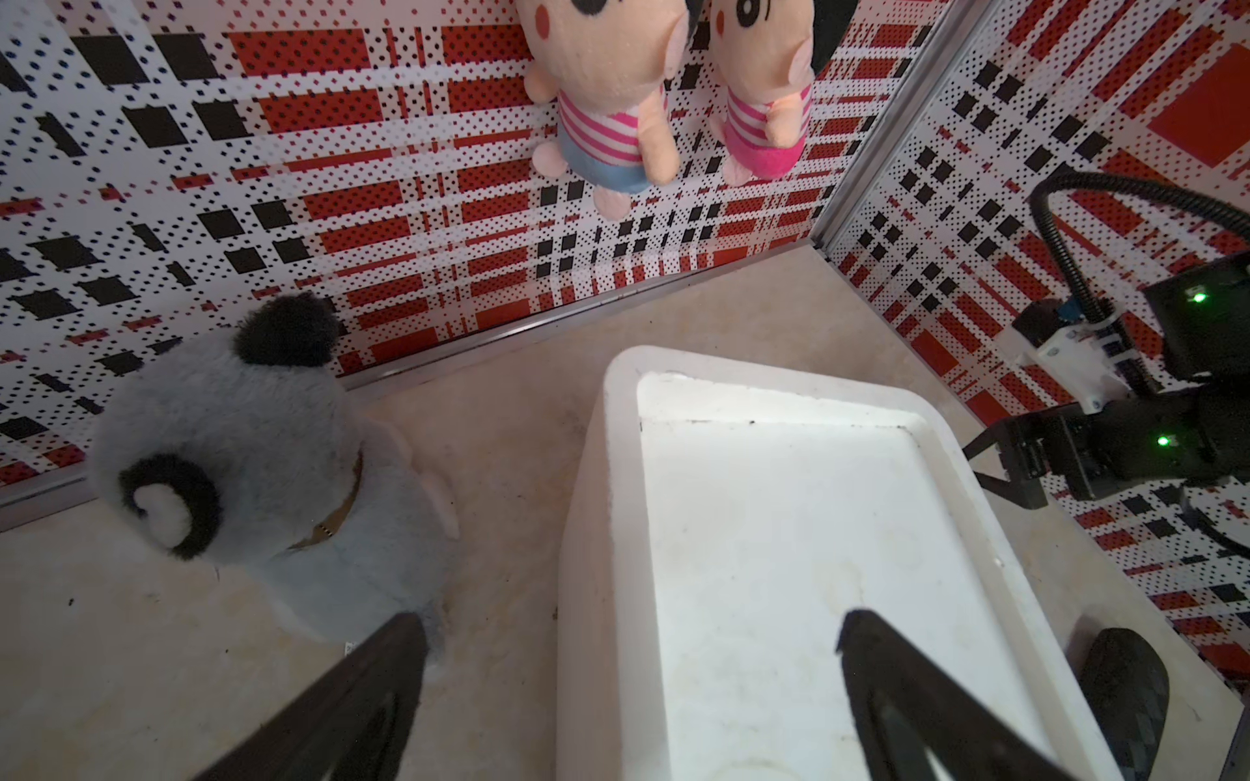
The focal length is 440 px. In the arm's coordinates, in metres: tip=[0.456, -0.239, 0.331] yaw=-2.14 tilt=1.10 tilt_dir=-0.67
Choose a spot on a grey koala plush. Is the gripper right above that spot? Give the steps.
Grey koala plush: at (241, 462)
Where the gripper would land: (554, 696)
Error right in the image ≈ -0.162 m
Error up in the image ≈ 0.078 m
Image right, in the arm's axes = (cos(yaw), sin(yaw)) = (cos(-2.14), sin(-2.14)) = (-0.539, -0.842)
Image up, in the arm's axes = (-sin(yaw), cos(yaw)) = (0.842, -0.539)
Move = error right × image right + error up × image up = -0.162 × (-0.539, -0.842) + 0.078 × (0.842, -0.539) = (0.153, 0.094) m
Goal = tip + move = (0.456, -0.239) + (0.153, 0.094) = (0.609, -0.145) m
Length of the move = √(0.153² + 0.094²) = 0.180 m
Lined up (within 0.02 m)? 0.180 ≥ 0.02, so no
